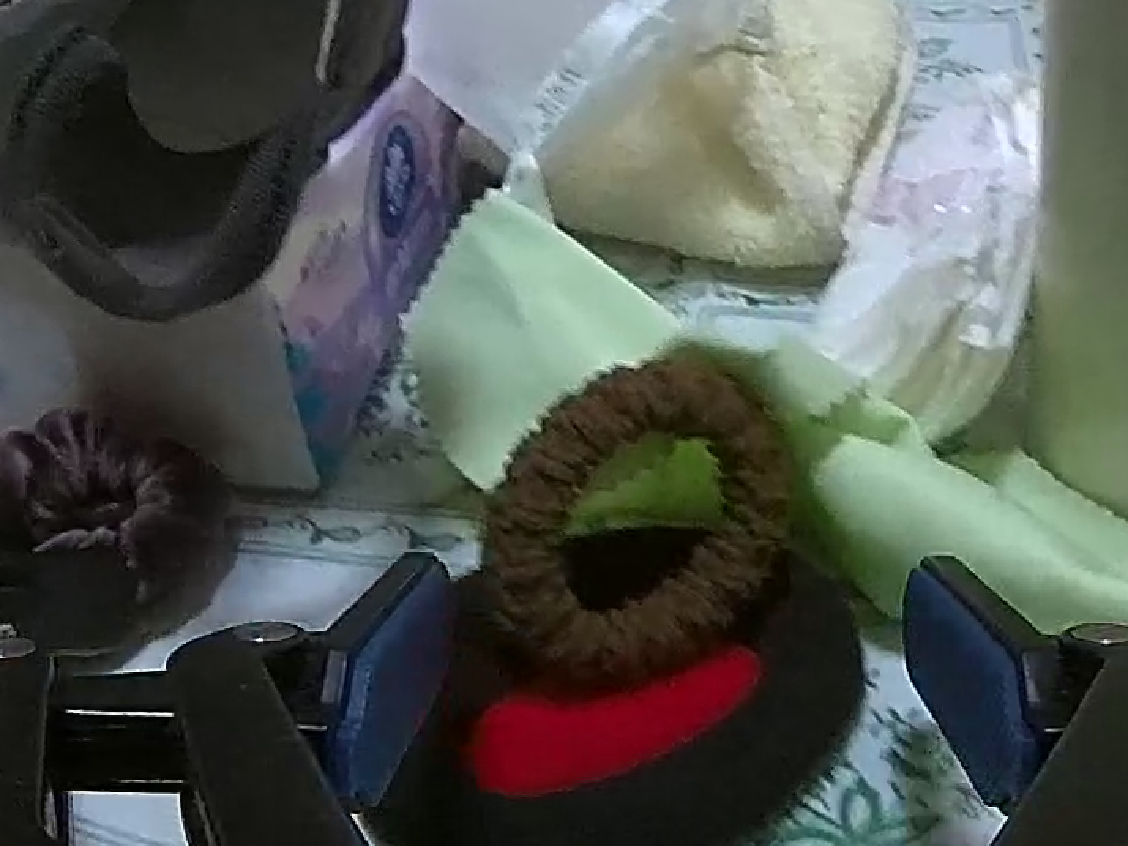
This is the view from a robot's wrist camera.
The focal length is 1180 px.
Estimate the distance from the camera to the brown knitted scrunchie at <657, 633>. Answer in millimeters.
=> approximately 176 mm
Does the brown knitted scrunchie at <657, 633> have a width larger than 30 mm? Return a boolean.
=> true
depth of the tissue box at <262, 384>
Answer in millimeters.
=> approximately 214 mm
